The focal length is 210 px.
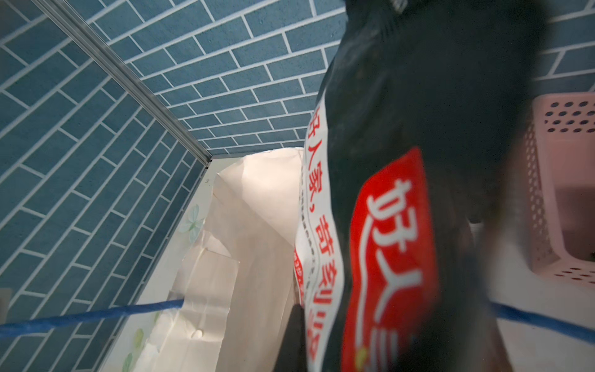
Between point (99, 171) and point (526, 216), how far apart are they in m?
0.83

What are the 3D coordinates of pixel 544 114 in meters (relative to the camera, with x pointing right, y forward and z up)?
(0.363, 0.310, 0.109)

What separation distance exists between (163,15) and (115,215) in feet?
1.43

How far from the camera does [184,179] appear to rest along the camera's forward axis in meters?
0.68

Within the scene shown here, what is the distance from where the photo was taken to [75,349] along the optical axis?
0.46m

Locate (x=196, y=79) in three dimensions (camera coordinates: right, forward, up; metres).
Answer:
(-0.246, 0.496, 0.251)

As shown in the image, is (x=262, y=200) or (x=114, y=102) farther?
(x=114, y=102)

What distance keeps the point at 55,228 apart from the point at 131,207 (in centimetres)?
13.9

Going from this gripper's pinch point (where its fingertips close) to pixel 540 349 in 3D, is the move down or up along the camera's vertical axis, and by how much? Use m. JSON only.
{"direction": "down", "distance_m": 0.123}

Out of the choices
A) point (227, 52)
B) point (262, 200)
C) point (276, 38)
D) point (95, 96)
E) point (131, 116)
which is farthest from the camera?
point (131, 116)

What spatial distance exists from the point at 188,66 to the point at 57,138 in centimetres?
29.9

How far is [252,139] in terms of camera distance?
62.2 cm

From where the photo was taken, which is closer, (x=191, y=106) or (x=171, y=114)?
(x=191, y=106)

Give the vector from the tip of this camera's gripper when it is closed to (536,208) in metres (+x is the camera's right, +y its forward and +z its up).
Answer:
(0.320, 0.187, 0.031)

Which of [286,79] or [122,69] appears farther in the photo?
[122,69]

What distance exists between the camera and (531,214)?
0.979 ft

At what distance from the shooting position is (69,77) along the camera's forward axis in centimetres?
44.3

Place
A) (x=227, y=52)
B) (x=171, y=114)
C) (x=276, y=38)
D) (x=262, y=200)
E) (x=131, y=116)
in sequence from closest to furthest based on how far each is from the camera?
1. (x=262, y=200)
2. (x=276, y=38)
3. (x=227, y=52)
4. (x=131, y=116)
5. (x=171, y=114)

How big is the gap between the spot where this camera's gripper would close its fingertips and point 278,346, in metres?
0.15

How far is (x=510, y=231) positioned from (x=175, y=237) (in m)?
0.70

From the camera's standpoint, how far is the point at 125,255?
539 mm

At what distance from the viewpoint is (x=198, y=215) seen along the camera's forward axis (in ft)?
1.96

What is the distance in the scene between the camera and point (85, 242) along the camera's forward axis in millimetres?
469

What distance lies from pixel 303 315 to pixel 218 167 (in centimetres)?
65.0

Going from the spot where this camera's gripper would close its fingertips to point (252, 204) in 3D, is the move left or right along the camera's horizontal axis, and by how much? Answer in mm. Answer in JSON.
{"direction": "left", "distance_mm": 46}

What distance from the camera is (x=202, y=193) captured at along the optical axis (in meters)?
0.63

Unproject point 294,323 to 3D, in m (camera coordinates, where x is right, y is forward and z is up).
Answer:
(-0.002, 0.078, -0.045)
